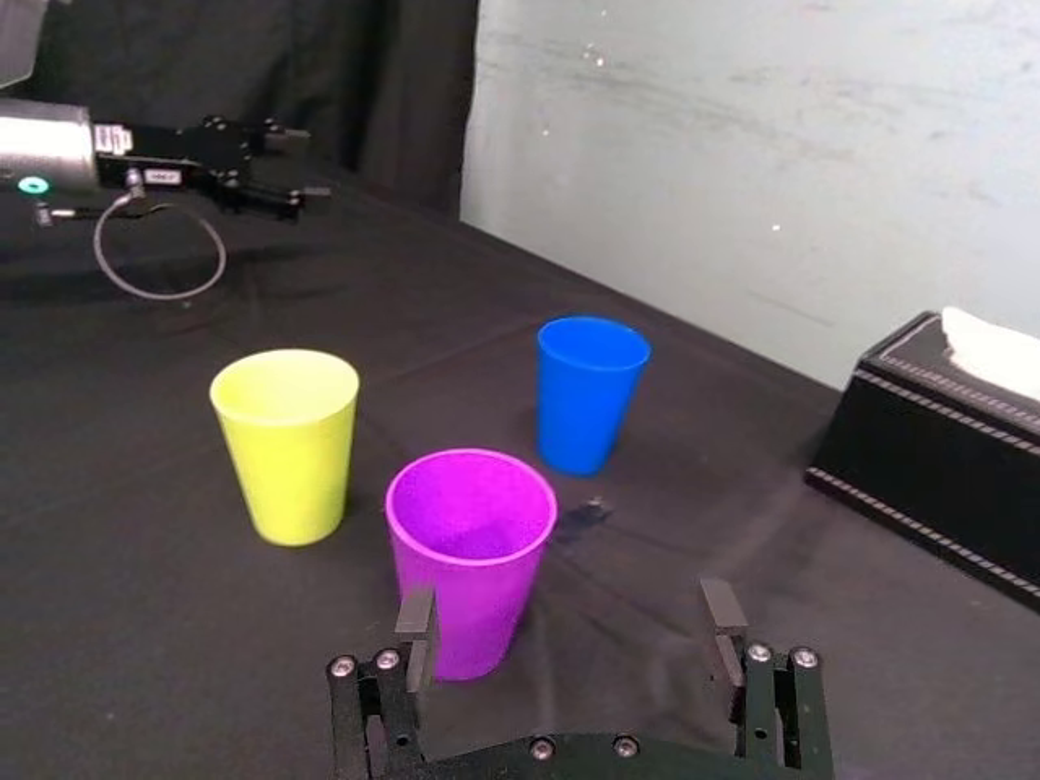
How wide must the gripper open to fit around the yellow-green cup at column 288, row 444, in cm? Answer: 5.6
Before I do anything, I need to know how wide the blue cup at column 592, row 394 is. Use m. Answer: 0.054
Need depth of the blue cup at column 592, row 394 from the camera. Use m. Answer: 0.351
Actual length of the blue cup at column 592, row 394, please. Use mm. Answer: 96
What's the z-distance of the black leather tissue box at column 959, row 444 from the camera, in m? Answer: 0.341
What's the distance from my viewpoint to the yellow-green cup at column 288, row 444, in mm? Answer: 271
